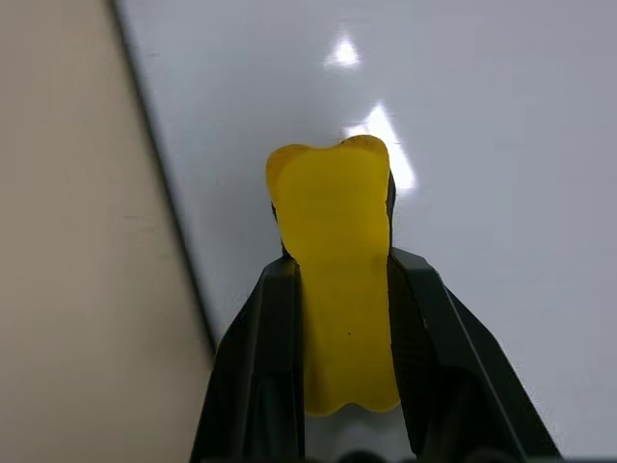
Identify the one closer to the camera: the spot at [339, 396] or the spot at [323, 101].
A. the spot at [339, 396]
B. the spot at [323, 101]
A. the spot at [339, 396]
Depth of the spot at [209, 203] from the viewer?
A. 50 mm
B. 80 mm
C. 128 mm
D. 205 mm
C. 128 mm
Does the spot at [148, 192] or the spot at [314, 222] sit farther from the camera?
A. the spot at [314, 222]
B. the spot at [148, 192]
B. the spot at [148, 192]
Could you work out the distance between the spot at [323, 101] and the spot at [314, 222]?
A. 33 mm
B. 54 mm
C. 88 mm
B. 54 mm
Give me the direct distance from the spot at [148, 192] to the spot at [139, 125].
27 mm
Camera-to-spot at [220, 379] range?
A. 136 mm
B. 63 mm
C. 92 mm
B. 63 mm
